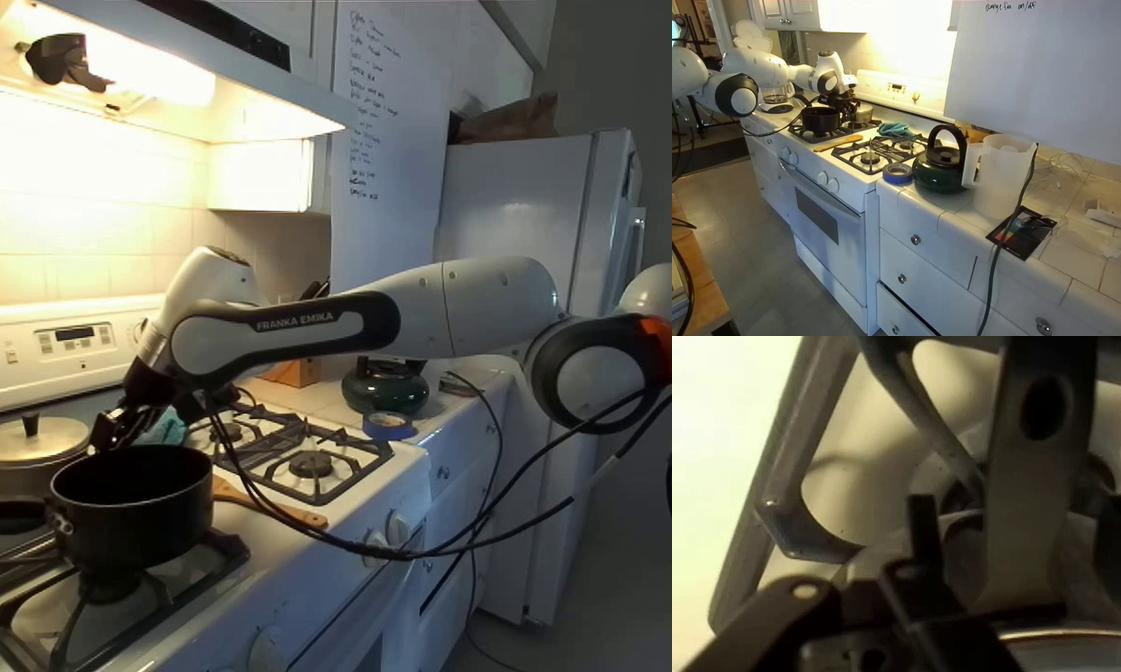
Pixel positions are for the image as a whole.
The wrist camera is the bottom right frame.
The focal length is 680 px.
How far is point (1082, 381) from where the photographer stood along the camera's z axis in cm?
13.3

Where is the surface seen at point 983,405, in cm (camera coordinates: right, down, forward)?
(3.4, -3.9, 26.3)

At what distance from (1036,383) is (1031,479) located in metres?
0.027

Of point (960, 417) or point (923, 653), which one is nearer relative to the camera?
point (923, 653)

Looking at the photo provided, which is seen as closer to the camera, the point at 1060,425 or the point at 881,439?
the point at 1060,425

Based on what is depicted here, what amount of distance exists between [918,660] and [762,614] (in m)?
0.029

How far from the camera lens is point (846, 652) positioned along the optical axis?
11.8 cm

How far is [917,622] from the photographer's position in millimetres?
105

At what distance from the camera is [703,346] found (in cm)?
21.0

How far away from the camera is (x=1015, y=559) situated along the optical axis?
179 millimetres

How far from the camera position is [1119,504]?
0.513 feet

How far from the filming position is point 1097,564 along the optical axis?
0.555ft

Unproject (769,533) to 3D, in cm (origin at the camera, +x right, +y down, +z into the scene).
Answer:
(-4.9, 1.1, 26.6)

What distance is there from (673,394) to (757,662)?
5.80 inches

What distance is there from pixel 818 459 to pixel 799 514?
0.078ft

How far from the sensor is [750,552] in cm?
29.4

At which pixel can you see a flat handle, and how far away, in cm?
(1043, 487), 15.5 cm

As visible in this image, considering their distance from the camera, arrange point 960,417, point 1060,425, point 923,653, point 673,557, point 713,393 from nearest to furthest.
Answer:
point 923,653
point 1060,425
point 713,393
point 960,417
point 673,557
